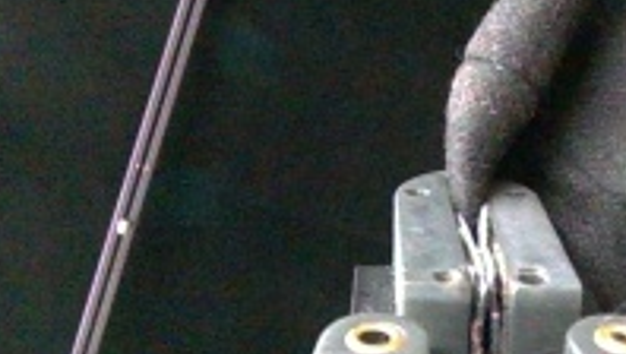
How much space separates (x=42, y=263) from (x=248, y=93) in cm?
44.2

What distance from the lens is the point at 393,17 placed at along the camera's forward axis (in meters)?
1.26

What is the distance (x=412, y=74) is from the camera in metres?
1.28

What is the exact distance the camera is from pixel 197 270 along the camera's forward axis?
4.106ft

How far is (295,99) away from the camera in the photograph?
4.074ft

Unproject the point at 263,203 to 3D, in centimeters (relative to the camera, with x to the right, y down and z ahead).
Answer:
(-8.3, 4.9, 125.9)

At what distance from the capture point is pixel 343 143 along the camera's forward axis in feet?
4.17

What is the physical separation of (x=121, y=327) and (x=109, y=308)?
5.8 cm

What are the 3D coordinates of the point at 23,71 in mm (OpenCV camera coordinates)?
(-449, -166, 1146)

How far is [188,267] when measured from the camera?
4.089 feet

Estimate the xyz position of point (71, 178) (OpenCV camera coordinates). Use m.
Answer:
(-0.390, 0.003, 1.184)

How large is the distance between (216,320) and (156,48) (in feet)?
1.60

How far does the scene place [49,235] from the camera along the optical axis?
1.19 m

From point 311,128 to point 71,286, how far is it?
1.598 feet

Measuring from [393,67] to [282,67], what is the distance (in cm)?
20.5

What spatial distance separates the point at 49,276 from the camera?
120.2 cm

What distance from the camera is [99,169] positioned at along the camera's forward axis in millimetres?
1189

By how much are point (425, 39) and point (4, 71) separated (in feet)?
2.32
